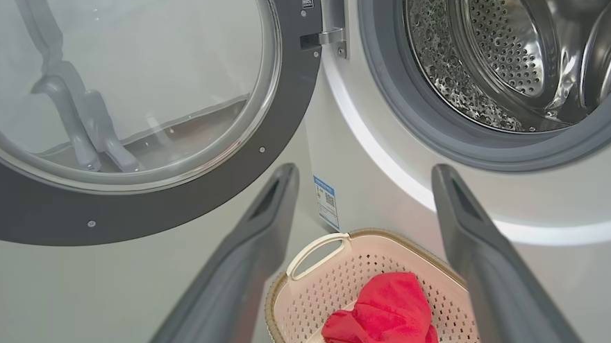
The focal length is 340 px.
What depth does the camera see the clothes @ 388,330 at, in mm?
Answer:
Roughly 407 millimeters from the viewpoint.
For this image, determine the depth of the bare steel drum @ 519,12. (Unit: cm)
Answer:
Close to 55.2 centimeters.
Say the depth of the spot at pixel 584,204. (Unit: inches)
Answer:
It's 11.2 inches away.
